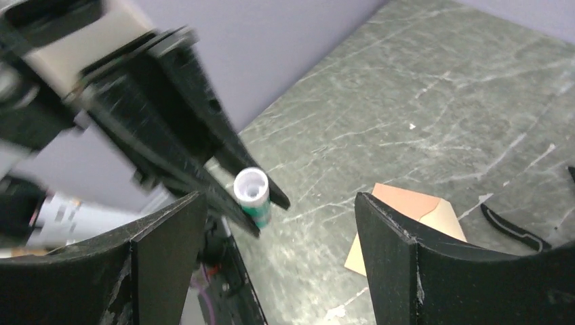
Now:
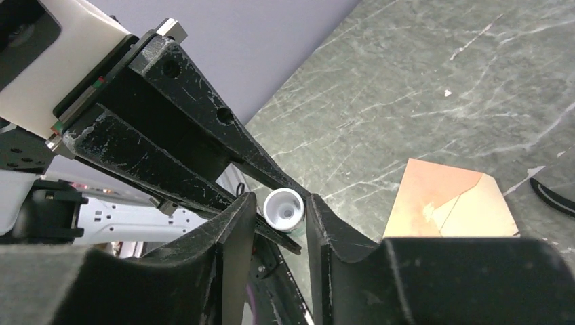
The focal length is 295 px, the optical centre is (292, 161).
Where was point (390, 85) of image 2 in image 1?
[362, 117]
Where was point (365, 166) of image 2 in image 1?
[335, 189]
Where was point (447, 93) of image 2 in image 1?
[411, 126]
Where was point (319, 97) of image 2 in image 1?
[297, 124]
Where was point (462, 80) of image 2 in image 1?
[424, 116]
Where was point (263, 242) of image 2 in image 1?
[229, 258]
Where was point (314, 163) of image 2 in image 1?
[287, 184]
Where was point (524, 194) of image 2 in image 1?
[476, 218]
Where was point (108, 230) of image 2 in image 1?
[70, 228]
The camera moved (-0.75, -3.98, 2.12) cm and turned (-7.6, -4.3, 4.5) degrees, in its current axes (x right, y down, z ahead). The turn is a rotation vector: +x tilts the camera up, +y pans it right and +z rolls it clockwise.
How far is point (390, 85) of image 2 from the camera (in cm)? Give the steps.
Same point in image 1: (362, 117)
Lens distortion: small
Corrected for the turn = (362, 117) rotated by (7.6, 4.3, -4.5) degrees = (383, 68)
Parallax in y = 68 - 85 = -17 px
Pixels from centre = 68 - 161 = -93 px
Depth = (focal length × move down - pixels from centre × move ahead) / parallax = (295 × (-3.98) - (-93) × 2.12) / (-17) = (-1174.1 - (-197.16)) / (-17) = -976.94 / (-17) = 57.5 cm
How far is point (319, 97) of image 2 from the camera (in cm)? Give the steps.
Same point in image 1: (297, 124)
Lens distortion: small
Corrected for the turn = (297, 124) rotated by (7.6, 4.3, -4.5) degrees = (315, 82)
Parallax in y = 82 - 97 = -15 px
Pixels from centre = 82 - 161 = -79 px
Depth = (focal length × move down - pixels from centre × move ahead) / parallax = (295 × (-3.98) - (-79) × 2.12) / (-15) = (-1174.1 - (-167.48)) / (-15) = -1006.62 / (-15) = 67.1 cm
